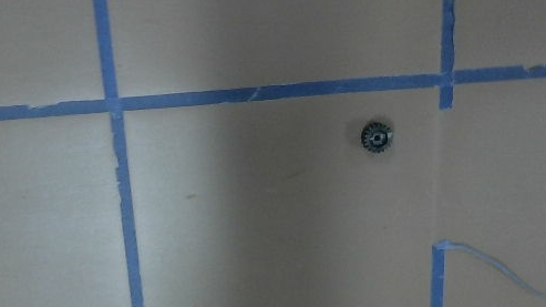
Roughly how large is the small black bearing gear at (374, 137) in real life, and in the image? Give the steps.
True size ~ 2.2 cm
Edges: (361, 137), (392, 137)
Size in pixels = 392 - 361 = 31 px
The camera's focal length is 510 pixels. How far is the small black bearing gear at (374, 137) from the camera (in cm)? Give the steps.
Depth = focal length * true size / size in pixels = 510 * 2.2 / 31 = 36.2 cm
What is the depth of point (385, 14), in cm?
35.8
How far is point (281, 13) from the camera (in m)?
0.359
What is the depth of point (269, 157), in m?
0.384
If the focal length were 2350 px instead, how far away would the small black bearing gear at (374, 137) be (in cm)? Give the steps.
Depth = focal length * true size / size in pixels = 2350 * 2.2 / 31 = 166.8 cm
